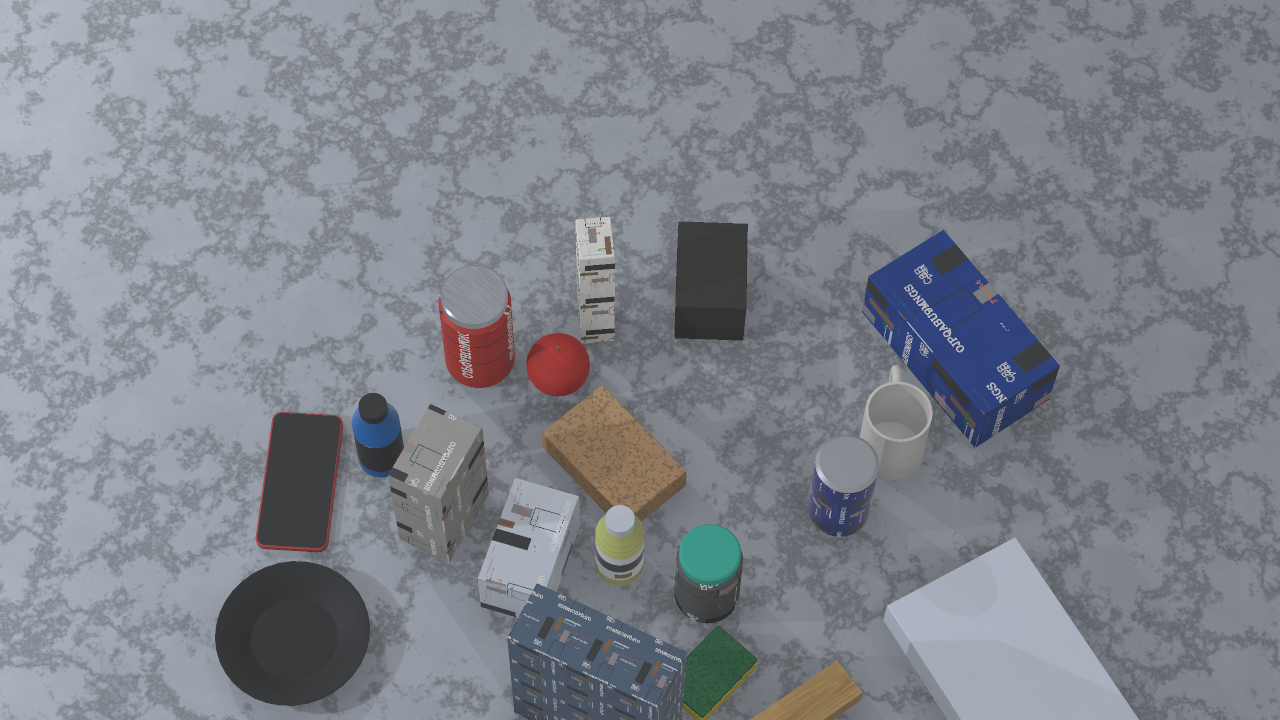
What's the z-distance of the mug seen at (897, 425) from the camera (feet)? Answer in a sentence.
Along the camera's viewing axis, the mug seen at (897, 425) is 9.5ft out.
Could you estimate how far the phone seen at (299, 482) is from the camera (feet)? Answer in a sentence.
Relative to the camera, the phone seen at (299, 482) sits at a depth of 9.3ft.
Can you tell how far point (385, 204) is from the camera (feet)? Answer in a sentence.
Point (385, 204) is at a depth of 9.9ft.
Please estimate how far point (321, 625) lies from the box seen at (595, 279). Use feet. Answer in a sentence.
The vector from point (321, 625) to the box seen at (595, 279) has a length of 1.5ft.
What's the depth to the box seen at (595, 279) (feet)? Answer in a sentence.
Measured from the camera, the box seen at (595, 279) is 9.2ft away.
